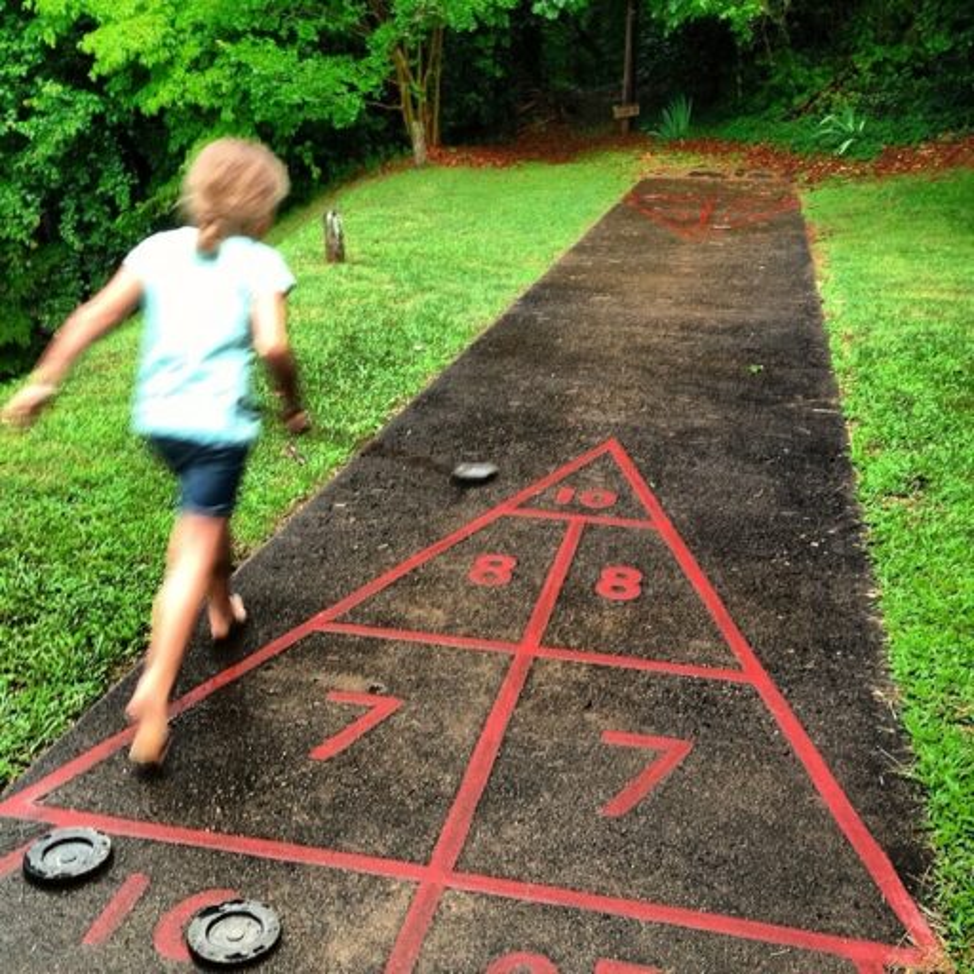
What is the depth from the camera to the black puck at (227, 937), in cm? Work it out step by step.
Opposite edges: (185, 935), (281, 934)
Real size parallel to the image plane ≈ 24.3 cm
Size in the image = √((281 − 185)² + (935 − 934)²) = 96 px
Focal length ≈ 1020 px
Depth = focal length × real size ÷ size in the image = 1020 × 24.3 ÷ 96 = 258.2 cm
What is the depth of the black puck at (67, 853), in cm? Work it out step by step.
Opposite edges: (22, 864), (113, 846)
Real size parallel to the image plane ≈ 25.5 cm
Size in the image = √((113 − 22)² + (864 − 846)²) = 93 px
Depth = focal length × real size ÷ size in the image = 1020 × 25.5 ÷ 93 = 279.7 cm
